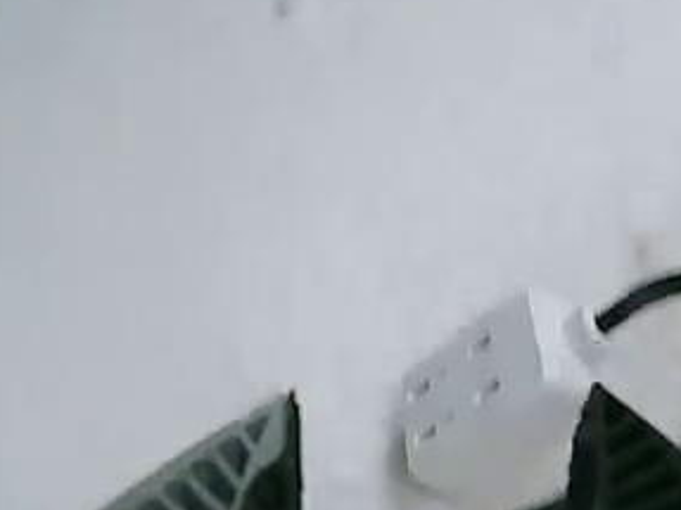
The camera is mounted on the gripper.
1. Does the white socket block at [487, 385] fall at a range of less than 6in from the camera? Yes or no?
No.
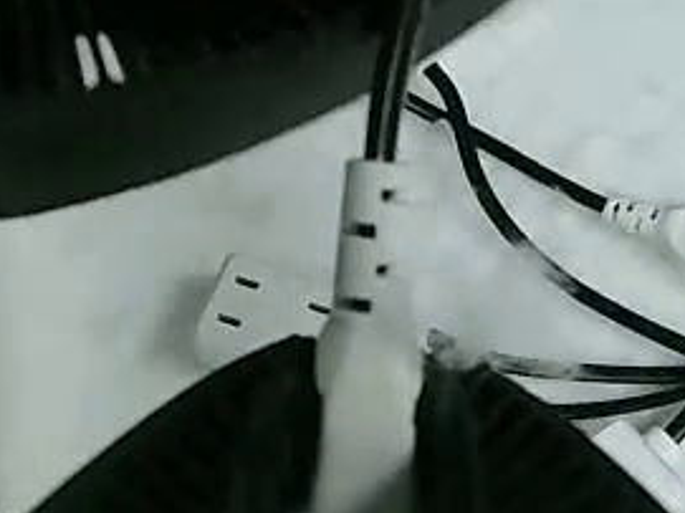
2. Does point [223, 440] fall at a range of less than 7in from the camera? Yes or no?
Yes.
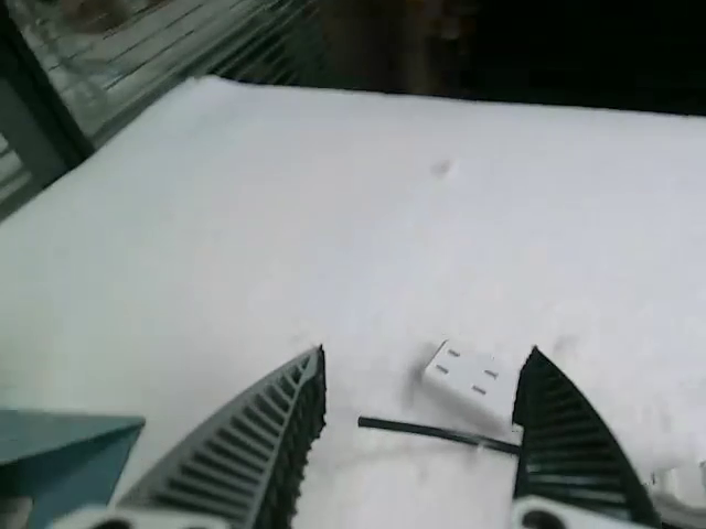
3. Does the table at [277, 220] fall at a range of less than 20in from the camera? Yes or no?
Yes.
